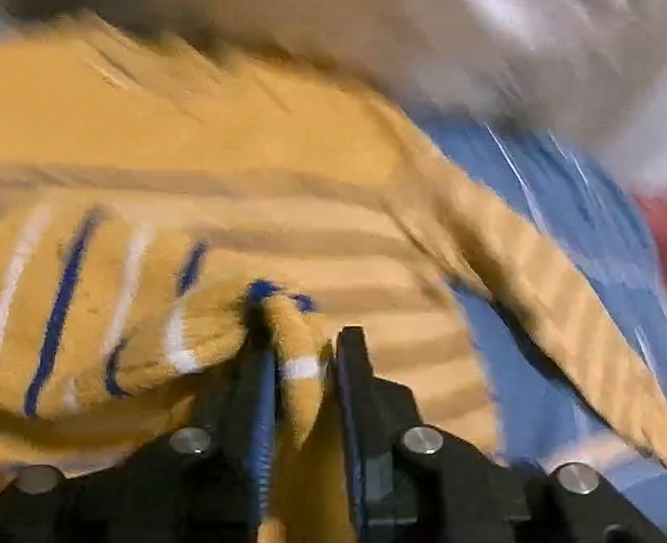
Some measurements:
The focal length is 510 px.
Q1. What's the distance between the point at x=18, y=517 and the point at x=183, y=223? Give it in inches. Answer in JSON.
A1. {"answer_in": 9.6}

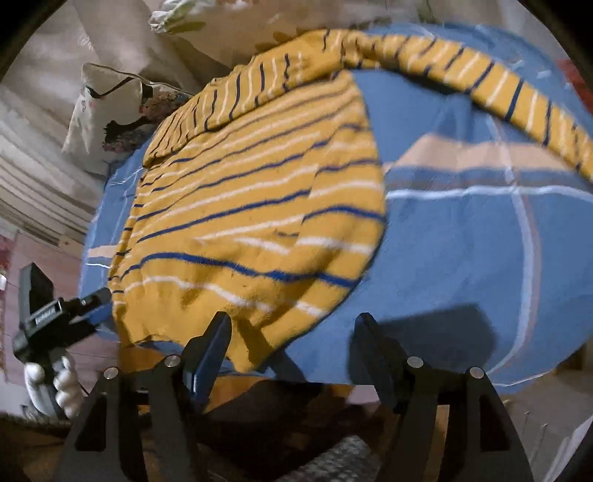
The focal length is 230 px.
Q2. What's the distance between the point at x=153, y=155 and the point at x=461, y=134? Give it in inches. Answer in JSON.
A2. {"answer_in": 16.4}

